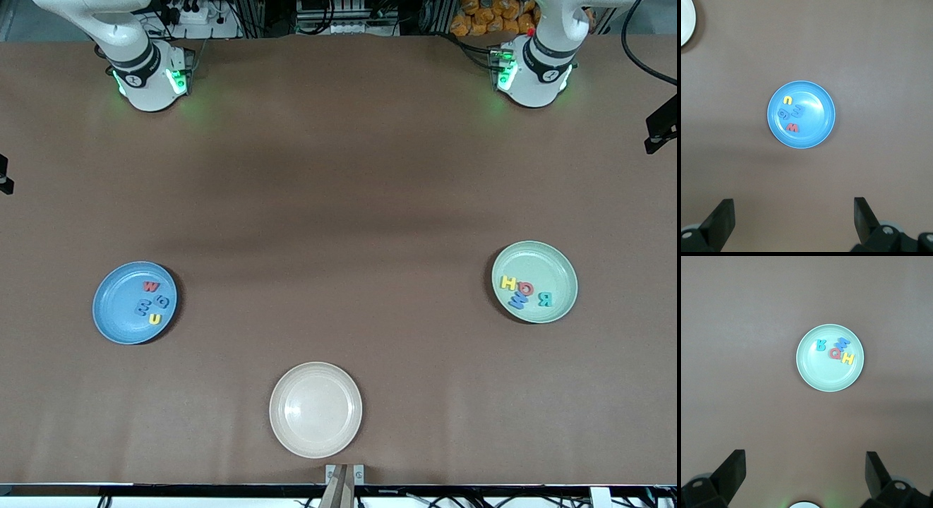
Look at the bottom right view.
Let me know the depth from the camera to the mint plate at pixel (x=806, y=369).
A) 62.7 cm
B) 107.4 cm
A
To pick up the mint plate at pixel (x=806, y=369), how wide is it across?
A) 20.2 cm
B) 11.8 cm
A
